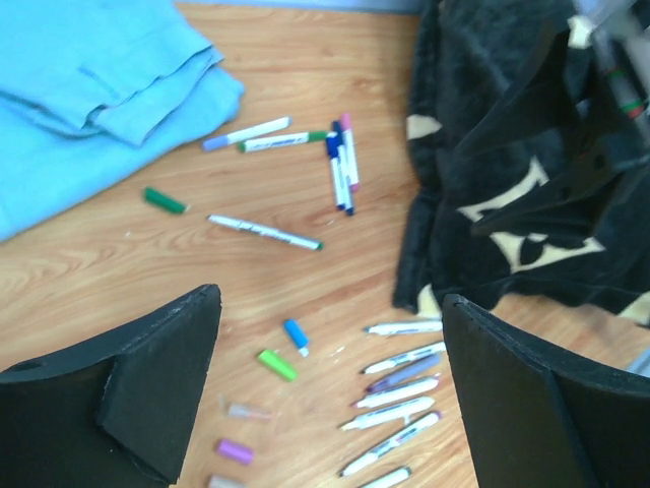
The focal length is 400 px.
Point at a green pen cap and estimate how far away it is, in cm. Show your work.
Pixel: (267, 356)
Edge pixels: (262, 353), (295, 377)
Apparent size = sqrt((295 - 262)**2 + (377 - 353)**2) = 41 px
True size ~ 4.1 cm
Distance = focal length * true size / apparent size = 400 * 4.1 / 41 = 40.0 cm
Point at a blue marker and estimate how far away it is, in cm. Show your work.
Pixel: (291, 327)
Edge pixels: (287, 319), (308, 353)
Apparent size = sqrt((308 - 287)**2 + (353 - 319)**2) = 40 px
True size ~ 4.1 cm
Distance = focal length * true size / apparent size = 400 * 4.1 / 40 = 41.0 cm
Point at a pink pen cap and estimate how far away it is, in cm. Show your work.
Pixel: (229, 449)
Edge pixels: (217, 445), (252, 458)
Apparent size = sqrt((252 - 217)**2 + (458 - 445)**2) = 37 px
True size ~ 3.2 cm
Distance = focal length * true size / apparent size = 400 * 3.2 / 37 = 34.6 cm
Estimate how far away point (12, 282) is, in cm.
32.8
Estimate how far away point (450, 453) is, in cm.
42.9
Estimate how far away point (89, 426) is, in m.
0.071
